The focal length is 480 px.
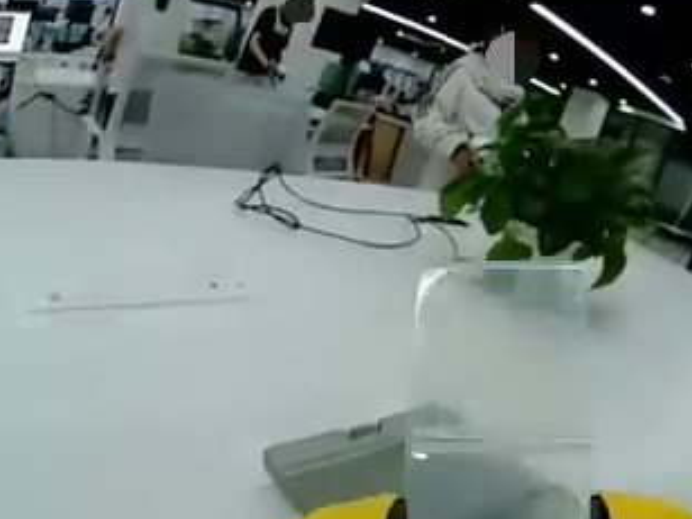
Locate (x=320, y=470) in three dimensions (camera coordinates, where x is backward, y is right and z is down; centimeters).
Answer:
(-29.0, -2.3, 13.5)

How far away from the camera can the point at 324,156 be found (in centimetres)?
302.3

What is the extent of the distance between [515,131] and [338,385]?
20.17 inches

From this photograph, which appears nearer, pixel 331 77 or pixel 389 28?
pixel 331 77

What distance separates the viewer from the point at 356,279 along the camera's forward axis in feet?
2.189

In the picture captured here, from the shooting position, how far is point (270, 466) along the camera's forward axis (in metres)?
0.278

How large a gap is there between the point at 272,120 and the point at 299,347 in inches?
34.72

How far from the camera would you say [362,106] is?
3.014 metres

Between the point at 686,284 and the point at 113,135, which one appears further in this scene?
the point at 113,135

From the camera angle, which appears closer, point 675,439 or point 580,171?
point 675,439

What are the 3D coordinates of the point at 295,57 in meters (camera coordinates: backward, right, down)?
(-3.964, -0.543, -1.770)

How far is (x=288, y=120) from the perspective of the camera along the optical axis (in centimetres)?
124.4

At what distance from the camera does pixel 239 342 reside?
0.457m

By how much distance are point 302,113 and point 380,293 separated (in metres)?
0.784

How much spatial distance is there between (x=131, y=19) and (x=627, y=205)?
86.03 inches

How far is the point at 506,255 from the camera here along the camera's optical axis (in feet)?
2.170

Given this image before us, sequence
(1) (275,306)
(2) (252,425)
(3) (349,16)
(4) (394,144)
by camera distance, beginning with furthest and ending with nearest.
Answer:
(4) (394,144), (3) (349,16), (1) (275,306), (2) (252,425)

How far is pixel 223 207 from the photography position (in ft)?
2.745

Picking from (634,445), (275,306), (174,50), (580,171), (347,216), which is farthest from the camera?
(174,50)

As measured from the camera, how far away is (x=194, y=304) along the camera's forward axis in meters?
0.505

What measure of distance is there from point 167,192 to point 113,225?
215 millimetres

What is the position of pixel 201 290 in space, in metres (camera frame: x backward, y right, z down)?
(-0.533, -0.170, 0.033)

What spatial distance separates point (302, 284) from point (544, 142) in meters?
0.423
